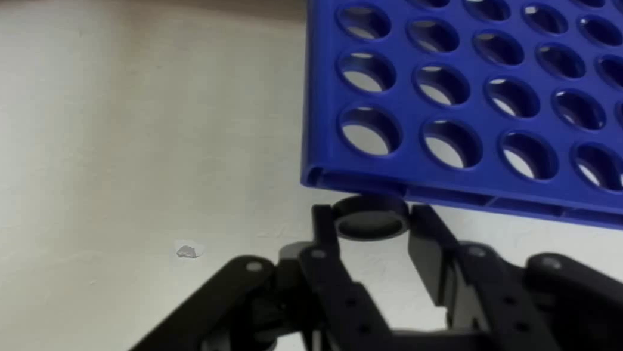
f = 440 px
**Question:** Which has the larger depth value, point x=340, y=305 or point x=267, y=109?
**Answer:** point x=267, y=109

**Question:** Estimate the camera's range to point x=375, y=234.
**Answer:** 0.171 metres

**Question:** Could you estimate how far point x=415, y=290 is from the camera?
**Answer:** 0.308 metres

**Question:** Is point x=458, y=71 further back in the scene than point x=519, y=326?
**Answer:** yes

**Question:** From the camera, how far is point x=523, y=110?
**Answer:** 0.193 metres

